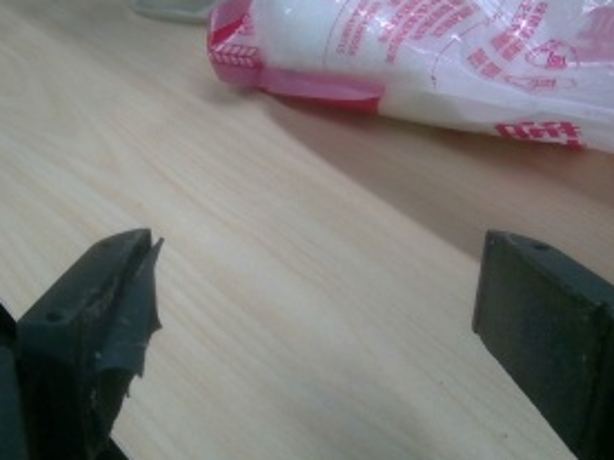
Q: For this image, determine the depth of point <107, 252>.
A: 8.7 cm
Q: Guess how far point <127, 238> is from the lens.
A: 9.3 cm
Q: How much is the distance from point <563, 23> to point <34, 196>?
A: 20.4 cm
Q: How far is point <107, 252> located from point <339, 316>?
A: 8.5 cm
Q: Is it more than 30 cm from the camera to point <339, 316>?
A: no
